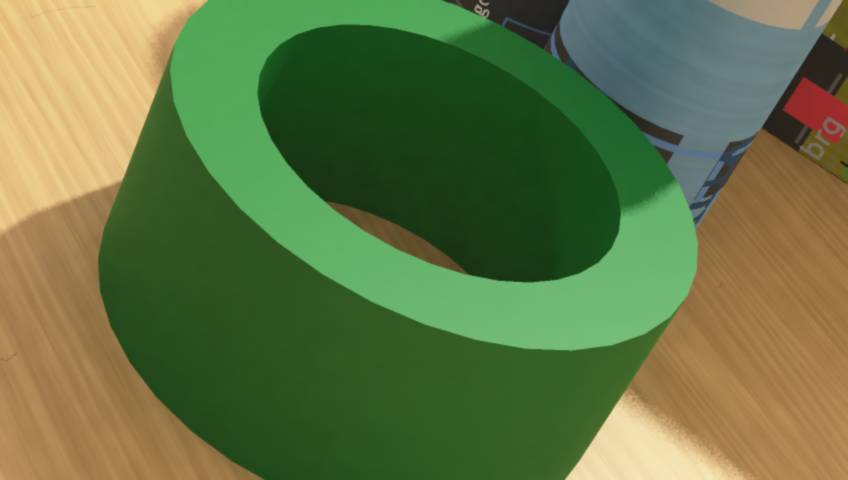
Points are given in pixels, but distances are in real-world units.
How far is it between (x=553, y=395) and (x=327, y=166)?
0.315 ft

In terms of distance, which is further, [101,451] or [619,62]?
[619,62]

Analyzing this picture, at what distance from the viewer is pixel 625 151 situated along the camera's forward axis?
375 millimetres

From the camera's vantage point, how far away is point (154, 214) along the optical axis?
0.330m

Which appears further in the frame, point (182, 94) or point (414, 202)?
point (414, 202)

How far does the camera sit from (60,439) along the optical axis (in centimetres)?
32.0

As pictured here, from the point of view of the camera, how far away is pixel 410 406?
317 mm

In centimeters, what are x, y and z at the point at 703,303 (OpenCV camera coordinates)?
(6.7, 1.5, 43.3)

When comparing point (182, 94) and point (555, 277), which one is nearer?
point (182, 94)

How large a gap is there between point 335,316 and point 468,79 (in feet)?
0.304

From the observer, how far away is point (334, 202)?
1.327ft

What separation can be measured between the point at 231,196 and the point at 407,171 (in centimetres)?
9.4

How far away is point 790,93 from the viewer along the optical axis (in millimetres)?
503

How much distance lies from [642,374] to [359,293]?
11.6 centimetres

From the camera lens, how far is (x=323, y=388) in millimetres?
317

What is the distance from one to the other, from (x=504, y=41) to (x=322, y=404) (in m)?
0.107

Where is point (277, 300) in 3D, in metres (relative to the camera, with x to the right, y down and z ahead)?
(-0.025, 0.010, 0.312)

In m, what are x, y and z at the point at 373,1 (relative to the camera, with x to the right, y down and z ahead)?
(-0.011, -0.050, 0.380)

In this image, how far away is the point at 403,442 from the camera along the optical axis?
32.3 cm

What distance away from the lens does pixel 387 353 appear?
31.0cm

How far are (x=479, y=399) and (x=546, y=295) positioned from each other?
0.023 meters
